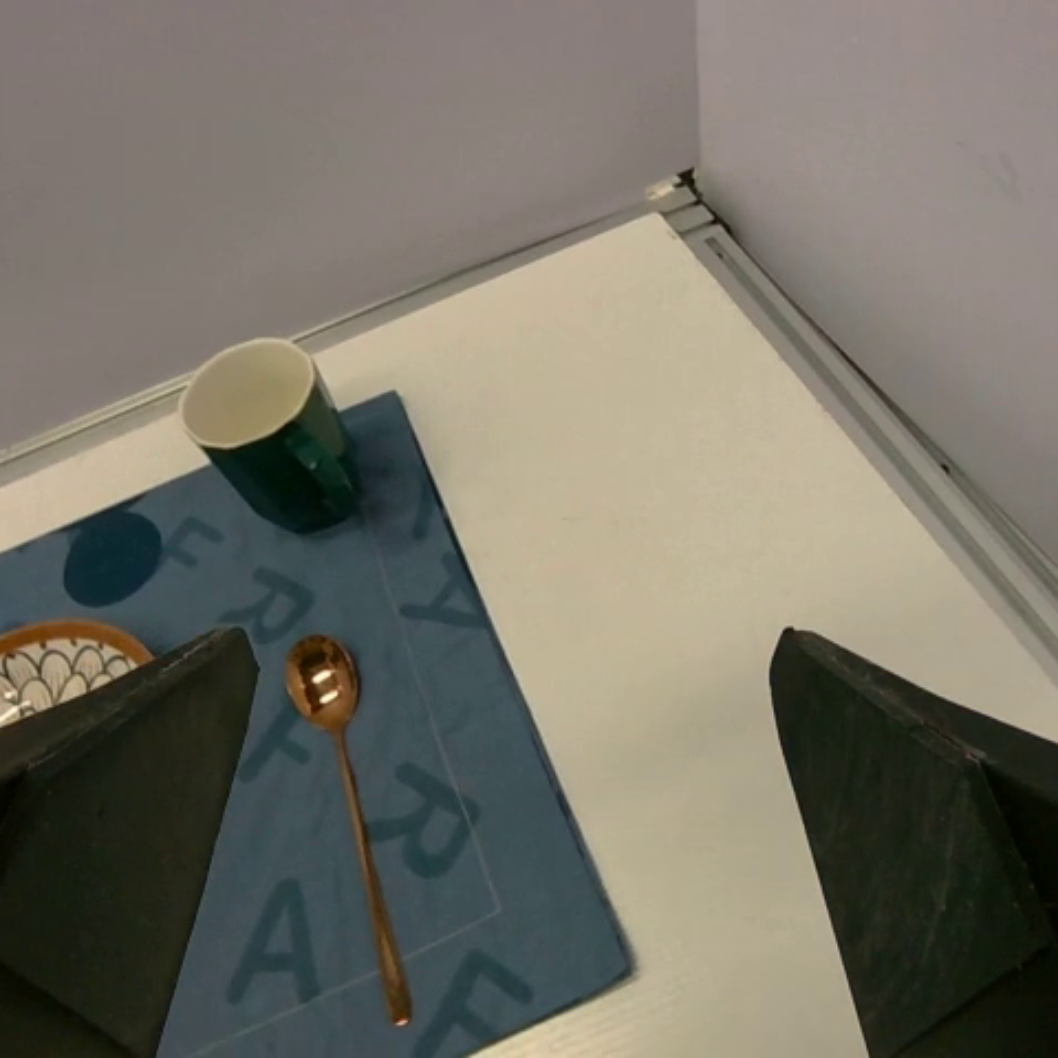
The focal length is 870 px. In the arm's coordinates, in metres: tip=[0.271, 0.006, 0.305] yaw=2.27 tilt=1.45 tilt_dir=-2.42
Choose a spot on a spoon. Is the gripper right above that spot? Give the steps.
Spoon: at (320, 673)
Where the gripper would land: (643, 934)
Error right in the picture: about -0.170 m
Error up in the picture: about 0.138 m
Picture right, in the arm's axes = (cos(yaw), sin(yaw)) = (cos(2.27), sin(2.27)) = (-0.644, 0.765)
Picture up, in the arm's axes = (-sin(yaw), cos(yaw)) = (-0.765, -0.644)
Move = error right * picture right + error up * picture up = -0.170 * (-0.644, 0.765) + 0.138 * (-0.765, -0.644) = (0.004, -0.219) m
Target = tip + move = (0.271, 0.006) + (0.004, -0.219) = (0.275, -0.213) m
Distance to move = sqrt(0.004^2 + (-0.219)^2) = 0.219 m
Lined up (within 0.02 m)? 0.219 >= 0.02, so no
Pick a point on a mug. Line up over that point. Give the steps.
Mug: at (256, 406)
Where the gripper would land: (643, 934)
Error right in the picture: about -0.200 m
Error up in the picture: about 0.281 m
Picture right, in the arm's axes = (cos(yaw), sin(yaw)) = (cos(2.27), sin(2.27)) = (-0.644, 0.765)
Picture up, in the arm's axes = (-sin(yaw), cos(yaw)) = (-0.765, -0.644)
Move = error right * picture right + error up * picture up = -0.200 * (-0.644, 0.765) + 0.281 * (-0.765, -0.644) = (-0.086, -0.334) m
Target = tip + move = (0.271, 0.006) + (-0.086, -0.334) = (0.185, -0.328) m
Distance to move = sqrt((-0.086)^2 + (-0.334)^2) = 0.345 m
Lined up before the move (within 0.02 m)? 0.345 >= 0.02, so no
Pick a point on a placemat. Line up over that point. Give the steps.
Placemat: at (505, 924)
Where the gripper would land: (643, 934)
Error right in the picture: about -0.066 m
Error up in the picture: about 0.006 m
Picture right, in the arm's axes = (cos(yaw), sin(yaw)) = (cos(2.27), sin(2.27)) = (-0.644, 0.765)
Picture up, in the arm's axes = (-sin(yaw), cos(yaw)) = (-0.765, -0.644)
Move = error right * picture right + error up * picture up = -0.066 * (-0.644, 0.765) + 0.006 * (-0.765, -0.644) = (0.038, -0.054) m
Target = tip + move = (0.271, 0.006) + (0.038, -0.054) = (0.309, -0.048) m
Distance to move = sqrt(0.038^2 + (-0.054)^2) = 0.066 m
Lined up before the move (within 0.02 m)? 0.066 >= 0.02, so no
